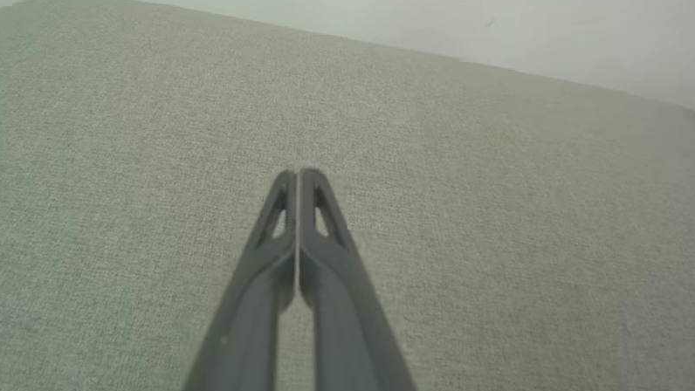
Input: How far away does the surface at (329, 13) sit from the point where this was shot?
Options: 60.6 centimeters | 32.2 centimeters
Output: 60.6 centimeters
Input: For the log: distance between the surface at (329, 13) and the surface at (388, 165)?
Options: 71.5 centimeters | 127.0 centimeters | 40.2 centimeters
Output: 40.2 centimeters
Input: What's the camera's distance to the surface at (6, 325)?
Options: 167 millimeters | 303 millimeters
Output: 167 millimeters
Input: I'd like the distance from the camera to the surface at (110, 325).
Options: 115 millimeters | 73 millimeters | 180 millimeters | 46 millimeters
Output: 180 millimeters
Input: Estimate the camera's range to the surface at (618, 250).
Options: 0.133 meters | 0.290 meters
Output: 0.290 meters
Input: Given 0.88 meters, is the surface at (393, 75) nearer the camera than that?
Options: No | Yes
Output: Yes
